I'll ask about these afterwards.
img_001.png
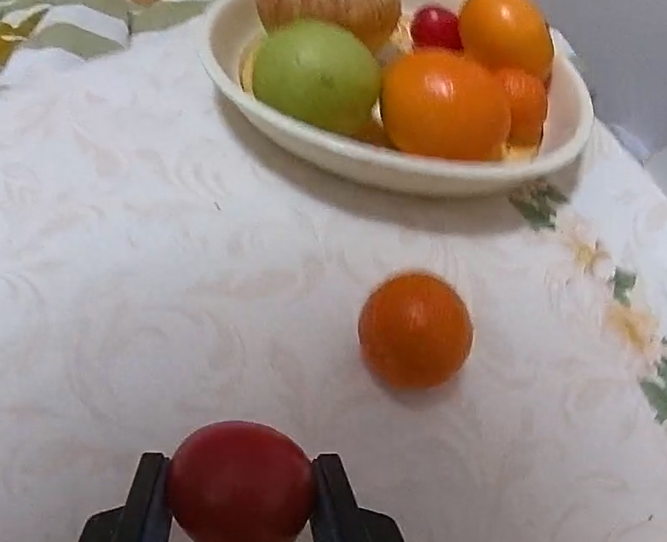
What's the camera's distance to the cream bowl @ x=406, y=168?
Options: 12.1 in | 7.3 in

7.3 in

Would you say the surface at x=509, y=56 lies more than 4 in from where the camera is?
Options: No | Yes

Yes

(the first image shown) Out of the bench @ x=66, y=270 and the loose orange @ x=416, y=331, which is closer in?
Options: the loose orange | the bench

the loose orange

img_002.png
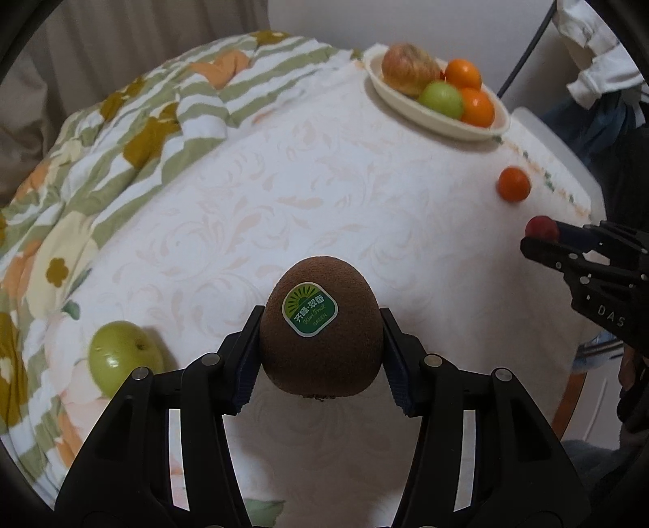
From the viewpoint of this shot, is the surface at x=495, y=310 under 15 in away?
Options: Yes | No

Yes

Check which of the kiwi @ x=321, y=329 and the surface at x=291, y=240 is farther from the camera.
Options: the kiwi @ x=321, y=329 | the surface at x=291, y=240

the surface at x=291, y=240

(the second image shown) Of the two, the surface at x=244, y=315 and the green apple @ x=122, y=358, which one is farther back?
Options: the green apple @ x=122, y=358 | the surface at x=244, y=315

the surface at x=244, y=315

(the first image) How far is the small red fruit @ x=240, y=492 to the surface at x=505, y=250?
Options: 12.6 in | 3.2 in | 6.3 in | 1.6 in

6.3 in

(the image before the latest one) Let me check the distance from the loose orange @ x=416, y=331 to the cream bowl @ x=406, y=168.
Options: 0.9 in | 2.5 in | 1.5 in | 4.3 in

2.5 in

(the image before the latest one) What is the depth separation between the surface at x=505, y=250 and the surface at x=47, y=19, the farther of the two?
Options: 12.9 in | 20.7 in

12.9 in

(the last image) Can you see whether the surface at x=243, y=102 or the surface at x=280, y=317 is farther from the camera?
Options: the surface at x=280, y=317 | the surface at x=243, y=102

the surface at x=243, y=102

